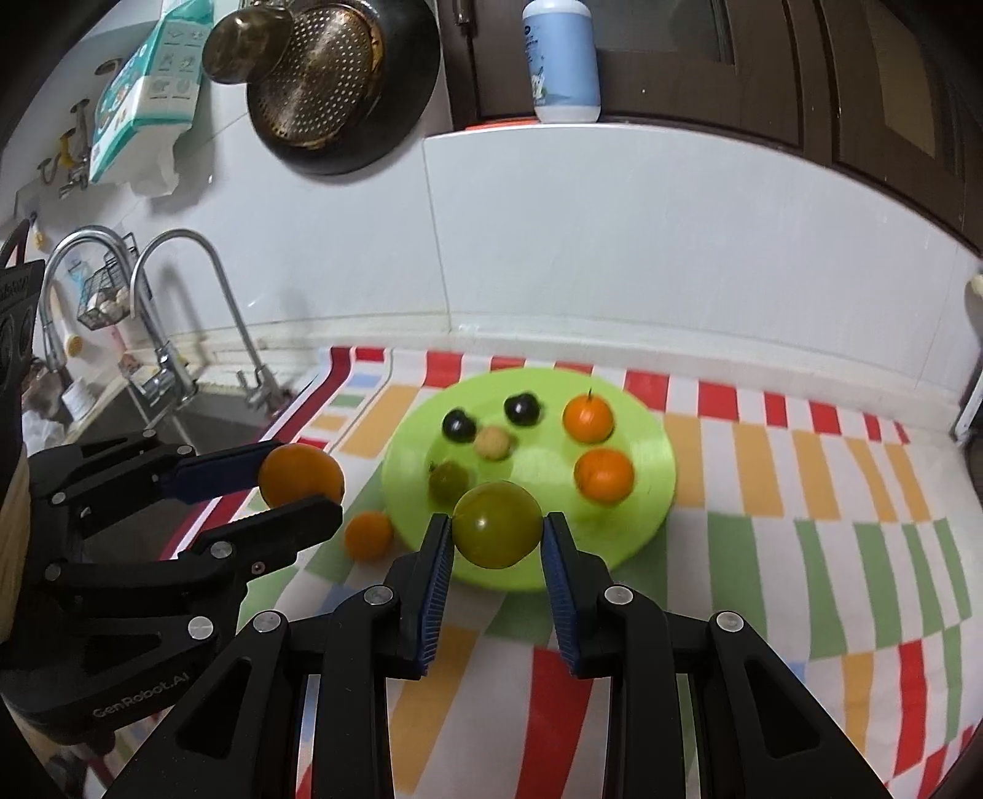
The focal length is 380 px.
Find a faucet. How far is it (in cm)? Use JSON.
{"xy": [268, 395], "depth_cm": 39.9}
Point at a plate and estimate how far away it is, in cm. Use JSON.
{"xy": [544, 456], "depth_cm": 29.4}
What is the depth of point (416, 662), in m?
0.065
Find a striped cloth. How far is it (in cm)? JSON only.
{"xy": [803, 522], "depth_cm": 21.3}
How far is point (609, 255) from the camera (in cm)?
30.2
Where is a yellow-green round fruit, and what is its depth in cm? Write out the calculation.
Pixel: (496, 522)
Endpoints: (460, 553), (531, 495)
Size in pixels = √((531 − 460)² + (553 − 495)²) = 92 px
True size ≈ 2.9 cm
Depth = focal length × true size ÷ size in pixels = 380 × 2.9 ÷ 92 = 12.0 cm
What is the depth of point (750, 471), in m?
0.259
